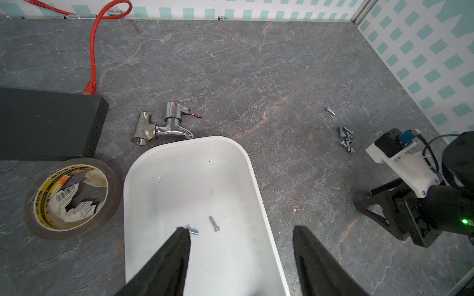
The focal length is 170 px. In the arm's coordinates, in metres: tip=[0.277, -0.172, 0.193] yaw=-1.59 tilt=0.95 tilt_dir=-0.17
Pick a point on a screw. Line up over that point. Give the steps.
Screw: pixel (216, 227)
Spot straight below the gripper: (215, 234)
Offset right in the image ≈ 0.001 m
Offset up in the image ≈ 0.009 m
Image right, in the arm's axes = (cos(yaw), sin(yaw)) = (cos(-1.59), sin(-1.59)) = (-0.019, -1.000)
Image up, in the arm's axes = (-sin(yaw), cos(yaw)) = (1.000, -0.019)
Move = offset right * image right + offset up * image up = 0.001 * (-0.019, -1.000) + 0.009 * (1.000, -0.019) = (0.009, -0.001) m
New position = tip + move = (0.277, -0.172) + (0.009, -0.001) = (0.286, -0.173) m
Distance to move = sqrt(0.009^2 + (-0.001)^2) = 0.009 m
Lined up before moving (within 0.02 m)? 0.009 < 0.02, so yes
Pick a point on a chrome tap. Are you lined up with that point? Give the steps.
Chrome tap: pixel (147, 130)
Spot straight below the gripper: (215, 234)
Offset right in the image ≈ -0.122 m
Offset up in the image ≈ 0.144 m
Image right, in the arm's axes = (cos(yaw), sin(yaw)) = (cos(-1.59), sin(-1.59)) = (-0.019, -1.000)
Image up, in the arm's axes = (-sin(yaw), cos(yaw)) = (1.000, -0.019)
Move = offset right * image right + offset up * image up = -0.122 * (-0.019, -1.000) + 0.144 * (1.000, -0.019) = (0.146, 0.119) m
New position = tip + move = (0.277, -0.172) + (0.146, 0.119) = (0.423, -0.053) m
Distance to move = sqrt(0.146^2 + 0.119^2) = 0.188 m
Lined up (within 0.02 m)? 0.188 >= 0.02, so no
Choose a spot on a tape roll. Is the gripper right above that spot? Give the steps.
Tape roll: pixel (45, 225)
Spot straight below the gripper: (215, 234)
Offset right in the image ≈ -0.209 m
Offset up in the image ≈ 0.011 m
Image right, in the arm's axes = (cos(yaw), sin(yaw)) = (cos(-1.59), sin(-1.59)) = (-0.019, -1.000)
Image up, in the arm's axes = (-sin(yaw), cos(yaw)) = (1.000, -0.019)
Move = offset right * image right + offset up * image up = -0.209 * (-0.019, -1.000) + 0.011 * (1.000, -0.019) = (0.015, 0.209) m
New position = tip + move = (0.277, -0.172) + (0.015, 0.209) = (0.292, 0.037) m
Distance to move = sqrt(0.015^2 + 0.209^2) = 0.210 m
Lined up (within 0.02 m)? 0.210 >= 0.02, so no
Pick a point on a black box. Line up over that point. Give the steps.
Black box: pixel (51, 124)
Spot straight below the gripper: (215, 234)
Offset right in the image ≈ -0.248 m
Offset up in the image ≈ 0.135 m
Image right, in the arm's axes = (cos(yaw), sin(yaw)) = (cos(-1.59), sin(-1.59)) = (-0.019, -1.000)
Image up, in the arm's axes = (-sin(yaw), cos(yaw)) = (1.000, -0.019)
Move = offset right * image right + offset up * image up = -0.248 * (-0.019, -1.000) + 0.135 * (1.000, -0.019) = (0.140, 0.245) m
New position = tip + move = (0.277, -0.172) + (0.140, 0.245) = (0.417, 0.073) m
Distance to move = sqrt(0.140^2 + 0.245^2) = 0.282 m
Lined up before moving (within 0.02 m)? 0.282 >= 0.02, so no
